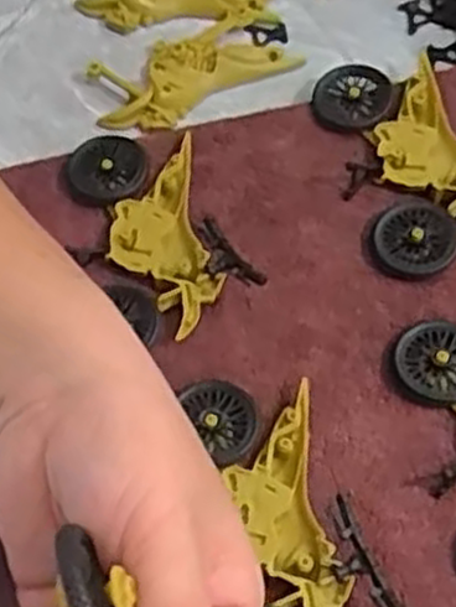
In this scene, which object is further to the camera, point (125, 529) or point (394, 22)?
point (394, 22)

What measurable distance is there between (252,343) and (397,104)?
14.9cm

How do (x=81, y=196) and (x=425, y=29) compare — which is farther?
(x=425, y=29)

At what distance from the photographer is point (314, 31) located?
1.636 feet

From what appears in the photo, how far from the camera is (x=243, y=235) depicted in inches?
16.53

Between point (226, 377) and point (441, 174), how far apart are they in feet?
0.466

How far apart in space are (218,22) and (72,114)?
96 millimetres

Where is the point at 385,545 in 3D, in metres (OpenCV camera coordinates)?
(0.060, 0.093, 0.353)

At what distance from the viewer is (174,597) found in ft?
0.732

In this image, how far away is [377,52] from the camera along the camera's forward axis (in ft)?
1.588

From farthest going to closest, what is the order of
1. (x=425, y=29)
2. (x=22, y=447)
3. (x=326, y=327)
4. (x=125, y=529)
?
(x=425, y=29) → (x=326, y=327) → (x=22, y=447) → (x=125, y=529)

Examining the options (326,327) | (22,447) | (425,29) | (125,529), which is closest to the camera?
(125,529)

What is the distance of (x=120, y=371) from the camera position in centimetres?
26.6

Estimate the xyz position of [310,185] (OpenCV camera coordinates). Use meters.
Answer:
(0.038, -0.055, 0.437)

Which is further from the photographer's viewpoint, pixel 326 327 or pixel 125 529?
pixel 326 327

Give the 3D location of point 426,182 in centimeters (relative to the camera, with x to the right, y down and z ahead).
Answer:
(9.1, -5.5, 43.4)

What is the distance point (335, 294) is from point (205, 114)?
0.383ft

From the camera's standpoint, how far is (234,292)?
405 mm

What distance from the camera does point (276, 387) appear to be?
385 mm

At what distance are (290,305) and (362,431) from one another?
65 millimetres

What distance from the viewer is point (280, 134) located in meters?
0.453

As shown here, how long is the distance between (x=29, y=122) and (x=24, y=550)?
256 millimetres

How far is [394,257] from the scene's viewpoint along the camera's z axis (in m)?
0.415
